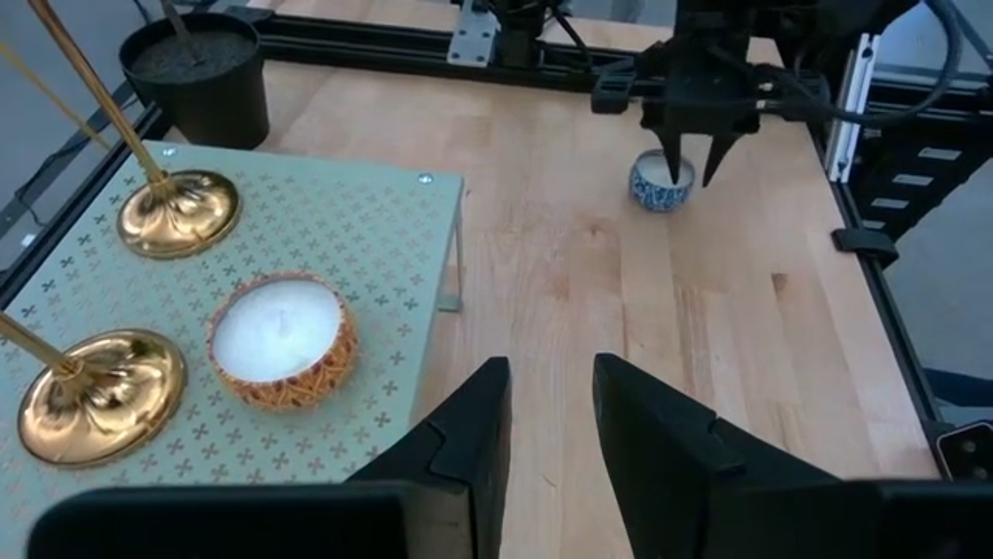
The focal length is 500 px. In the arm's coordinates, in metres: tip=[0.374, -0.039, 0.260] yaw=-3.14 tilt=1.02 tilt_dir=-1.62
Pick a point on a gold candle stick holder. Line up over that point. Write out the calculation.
Gold candle stick holder: at (101, 398)
Where the gripper would land: below the picture
Gap right in the picture ≈ -0.175 m
Gap up in the picture ≈ 0.041 m
Picture right, in the arm's axes = (cos(yaw), sin(yaw)) = (cos(-3.14), sin(-3.14)) = (-1.000, -0.002)
Picture up, in the arm's axes = (-sin(yaw), cos(yaw)) = (0.002, -1.000)
Move = gap right × picture right + gap up × picture up = -0.175 × (-1.000, -0.002) + 0.041 × (0.002, -1.000) = (0.175, -0.041) m
New position = tip + move = (0.374, -0.039) + (0.175, -0.041) = (0.549, -0.080) m
Distance to move = √(0.175² + (-0.041)²) = 0.180 m
Lined up to begin with (within 0.02 m)? 0.180 ≥ 0.02, so no
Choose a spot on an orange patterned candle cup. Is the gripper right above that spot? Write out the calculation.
Orange patterned candle cup: at (284, 334)
Where the gripper would land: below the picture
Gap right in the picture ≈ -0.097 m
Gap up in the picture ≈ 0.065 m
Picture right, in the arm's axes = (cos(yaw), sin(yaw)) = (cos(-3.14), sin(-3.14)) = (-1.000, -0.002)
Picture up, in the arm's axes = (-sin(yaw), cos(yaw)) = (0.002, -1.000)
Move = gap right × picture right + gap up × picture up = -0.097 × (-1.000, -0.002) + 0.065 × (0.002, -1.000) = (0.097, -0.065) m
New position = tip + move = (0.374, -0.039) + (0.097, -0.065) = (0.471, -0.104) m
Distance to move = √(0.097² + (-0.065)²) = 0.117 m
Lined up (within 0.02 m)? 0.117 ≥ 0.02, so no
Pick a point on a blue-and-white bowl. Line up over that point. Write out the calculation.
Blue-and-white bowl: at (660, 194)
Where the gripper would land: below the picture
Gap right in the picture ≈ 0.159 m
Gap up in the picture ≈ 0.312 m
Picture right, in the arm's axes = (cos(yaw), sin(yaw)) = (cos(-3.14), sin(-3.14)) = (-1.000, -0.002)
Picture up, in the arm's axes = (-sin(yaw), cos(yaw)) = (0.002, -1.000)
Move = gap right × picture right + gap up × picture up = 0.159 × (-1.000, -0.002) + 0.312 × (0.002, -1.000) = (-0.158, -0.312) m
New position = tip + move = (0.374, -0.039) + (-0.158, -0.312) = (0.216, -0.351) m
Distance to move = √((-0.158)² + (-0.312)²) = 0.350 m
Lined up to begin with (within 0.02 m)? 0.350 ≥ 0.02, so no
